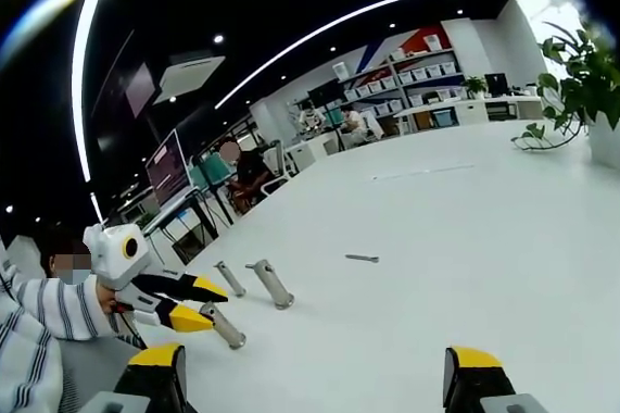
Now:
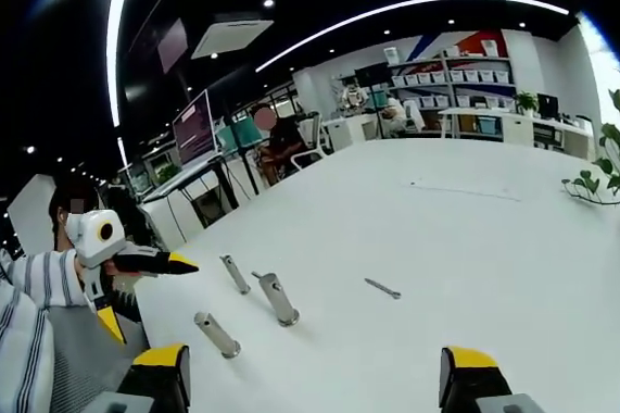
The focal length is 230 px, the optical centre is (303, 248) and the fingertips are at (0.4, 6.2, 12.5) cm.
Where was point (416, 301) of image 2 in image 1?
[394, 261]
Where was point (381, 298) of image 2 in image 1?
[363, 266]
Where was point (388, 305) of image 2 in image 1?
[370, 273]
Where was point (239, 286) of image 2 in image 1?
[235, 290]
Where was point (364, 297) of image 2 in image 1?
[347, 269]
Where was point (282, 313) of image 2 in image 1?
[278, 297]
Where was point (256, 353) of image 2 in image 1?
[260, 339]
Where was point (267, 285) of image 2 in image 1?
[260, 269]
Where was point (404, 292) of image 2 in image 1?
[381, 256]
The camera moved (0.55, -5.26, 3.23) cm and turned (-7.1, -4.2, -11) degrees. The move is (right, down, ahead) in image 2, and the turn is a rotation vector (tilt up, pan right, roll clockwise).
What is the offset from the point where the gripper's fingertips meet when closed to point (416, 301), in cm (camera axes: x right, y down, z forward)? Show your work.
In image 1: (394, 261)
Lens distortion: too large to triangulate
Depth by eye ~ 22.3 cm
Right of the camera ~ 12.1 cm
Down from the camera ~ 5.8 cm
From the fingertips = (right, down, depth) - fingertips = (12.1, 5.8, 22.3) - (0.4, 6.2, 12.5) = (11.7, -0.4, 9.8) cm
Between the fingers? no
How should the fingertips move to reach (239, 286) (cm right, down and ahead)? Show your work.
In image 1: (235, 290)
Lens distortion: small
Without the rotation = (235, 290) rotated by (7.1, 4.2, 11) degrees = (250, 249)
Disparity in y = 249 - 286 = -37 px
Pixels from centre = 249 - 248 = 1 px
Depth = (focal length * move down - pixels from centre * move ahead) / disparity = (230 * (-5.26) - 1 * 3.23) / (-37) = (-1209.8 - 3.23) / (-37) = -1213.03 / (-37) = 32.8 cm
Right of the camera ~ -9.5 cm
Down from the camera ~ 5.6 cm
From the fingertips = (right, down, depth) - fingertips = (-9.5, 5.6, 32.8) - (0.4, 6.2, 12.5) = (-9.9, -0.6, 20.3) cm
Between the fingers? no
